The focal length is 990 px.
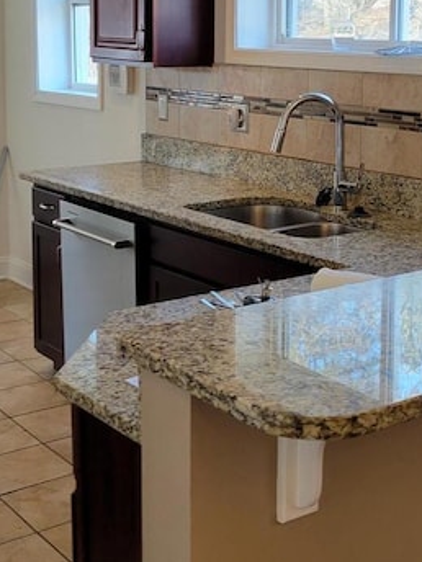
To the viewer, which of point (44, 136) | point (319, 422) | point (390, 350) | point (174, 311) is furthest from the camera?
point (44, 136)

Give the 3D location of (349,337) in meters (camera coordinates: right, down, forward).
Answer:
(0.21, 0.08, 1.50)

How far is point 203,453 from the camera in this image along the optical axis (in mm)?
1398

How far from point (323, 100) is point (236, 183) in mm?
720

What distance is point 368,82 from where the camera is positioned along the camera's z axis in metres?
3.25

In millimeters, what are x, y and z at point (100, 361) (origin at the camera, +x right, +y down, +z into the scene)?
(-205, 147, 1904)

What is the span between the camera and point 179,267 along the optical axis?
10.7 feet

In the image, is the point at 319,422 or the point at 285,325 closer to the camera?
the point at 319,422

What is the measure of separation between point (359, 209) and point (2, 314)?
2.63 metres

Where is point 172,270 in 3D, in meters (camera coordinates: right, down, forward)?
(-0.13, -0.04, 3.32)

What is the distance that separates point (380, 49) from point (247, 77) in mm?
659

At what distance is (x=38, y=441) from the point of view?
3729 millimetres

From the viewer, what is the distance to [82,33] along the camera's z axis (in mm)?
5220

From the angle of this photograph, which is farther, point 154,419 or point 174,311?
point 174,311

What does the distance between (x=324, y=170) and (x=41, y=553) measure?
1.54 meters

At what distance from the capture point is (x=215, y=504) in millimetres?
1427

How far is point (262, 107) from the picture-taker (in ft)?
12.3

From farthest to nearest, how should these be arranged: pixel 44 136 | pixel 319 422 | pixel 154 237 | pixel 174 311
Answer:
1. pixel 44 136
2. pixel 154 237
3. pixel 174 311
4. pixel 319 422

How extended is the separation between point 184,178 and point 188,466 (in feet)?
8.69

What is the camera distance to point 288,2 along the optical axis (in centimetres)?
375

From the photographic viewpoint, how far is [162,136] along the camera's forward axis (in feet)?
14.4

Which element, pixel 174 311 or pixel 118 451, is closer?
pixel 118 451

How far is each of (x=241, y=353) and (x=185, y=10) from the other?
8.89ft
